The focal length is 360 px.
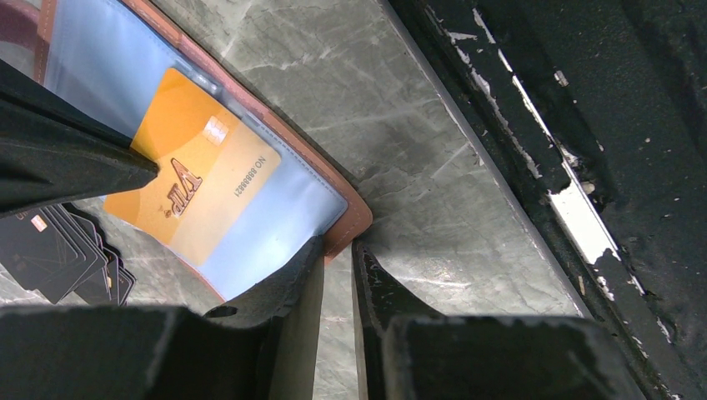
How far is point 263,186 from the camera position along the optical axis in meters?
0.151

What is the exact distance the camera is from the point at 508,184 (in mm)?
122

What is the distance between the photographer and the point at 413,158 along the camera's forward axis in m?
0.129

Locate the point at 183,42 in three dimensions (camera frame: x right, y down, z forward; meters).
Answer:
(-0.065, -0.062, 0.137)

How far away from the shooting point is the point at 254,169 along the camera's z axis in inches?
5.87

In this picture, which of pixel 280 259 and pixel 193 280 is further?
pixel 193 280

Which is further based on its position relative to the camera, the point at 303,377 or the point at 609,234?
the point at 609,234

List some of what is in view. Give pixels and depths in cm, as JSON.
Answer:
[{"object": "table", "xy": [416, 167], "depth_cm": 13.0}]

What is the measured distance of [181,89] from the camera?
0.142 metres

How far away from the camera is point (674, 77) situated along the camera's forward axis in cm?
9.5

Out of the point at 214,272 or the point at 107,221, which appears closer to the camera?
the point at 214,272

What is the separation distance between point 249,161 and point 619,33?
5.06 inches

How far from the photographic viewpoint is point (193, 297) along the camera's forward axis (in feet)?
0.673

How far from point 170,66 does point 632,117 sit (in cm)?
16.1

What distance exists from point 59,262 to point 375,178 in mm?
214

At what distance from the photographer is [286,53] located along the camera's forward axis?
12.8 centimetres

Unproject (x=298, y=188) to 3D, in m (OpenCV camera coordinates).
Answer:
(-0.022, -0.005, 0.146)

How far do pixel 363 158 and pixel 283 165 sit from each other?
33mm
